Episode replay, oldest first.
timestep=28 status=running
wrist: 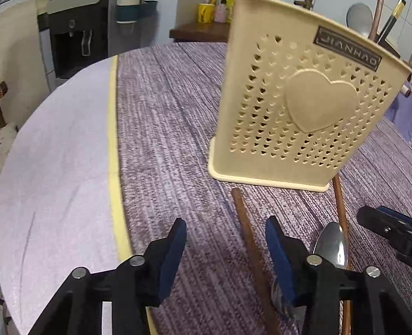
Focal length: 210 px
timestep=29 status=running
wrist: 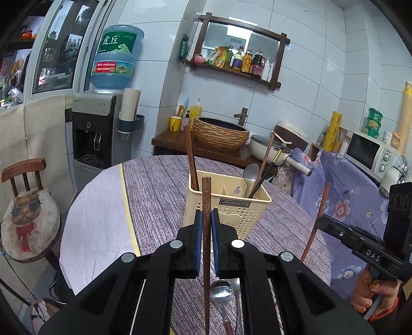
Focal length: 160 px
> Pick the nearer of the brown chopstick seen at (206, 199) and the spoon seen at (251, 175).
The brown chopstick
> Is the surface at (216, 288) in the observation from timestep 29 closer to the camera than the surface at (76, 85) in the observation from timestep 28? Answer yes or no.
Yes
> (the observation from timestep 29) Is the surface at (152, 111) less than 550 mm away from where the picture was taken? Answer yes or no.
No
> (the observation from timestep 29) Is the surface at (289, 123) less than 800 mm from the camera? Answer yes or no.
No
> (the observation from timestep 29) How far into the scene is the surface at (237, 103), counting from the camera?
1167 mm
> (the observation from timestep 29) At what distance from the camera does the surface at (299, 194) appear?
827 mm
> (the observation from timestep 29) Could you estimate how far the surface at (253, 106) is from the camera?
1165 mm
